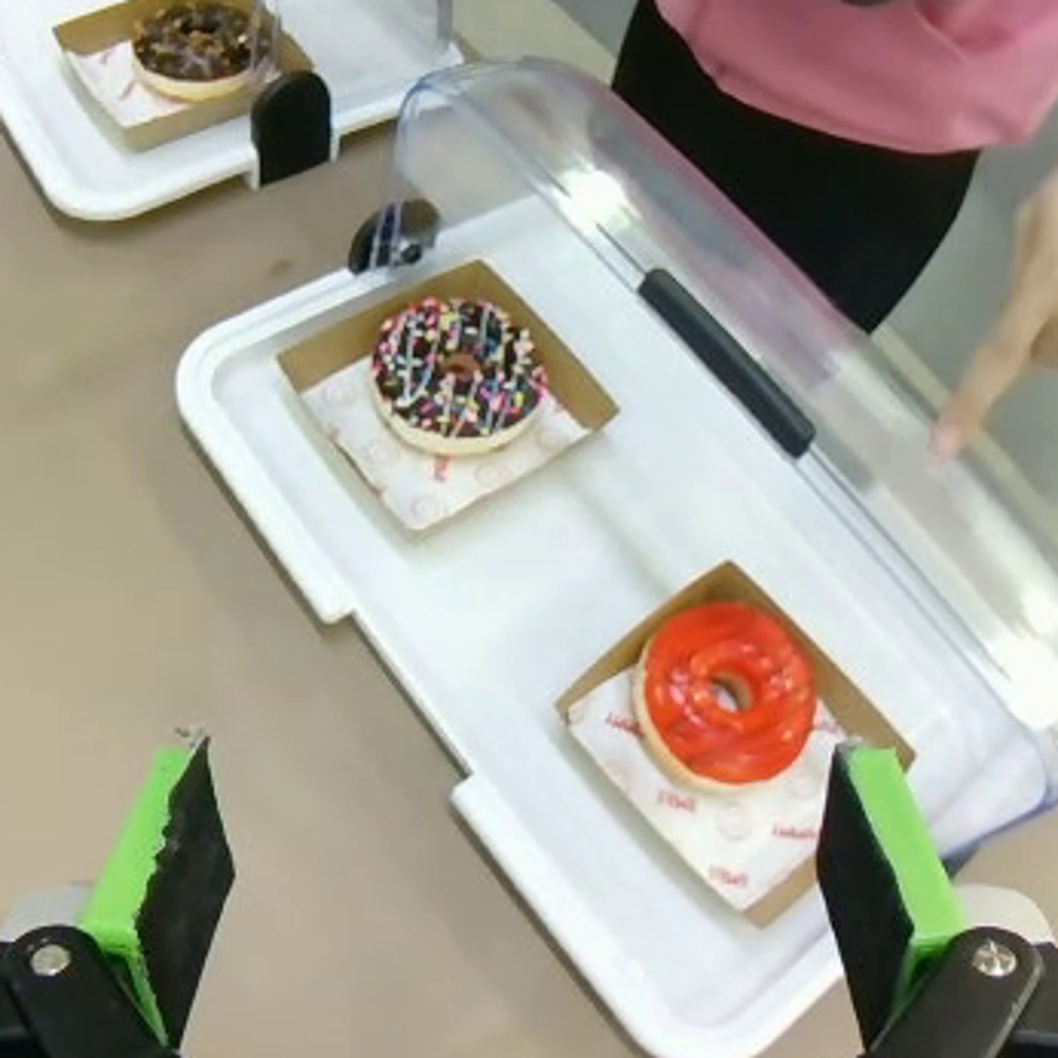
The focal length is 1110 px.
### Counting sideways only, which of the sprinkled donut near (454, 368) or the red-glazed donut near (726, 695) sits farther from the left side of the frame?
the red-glazed donut

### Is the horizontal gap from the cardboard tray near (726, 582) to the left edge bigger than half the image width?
yes

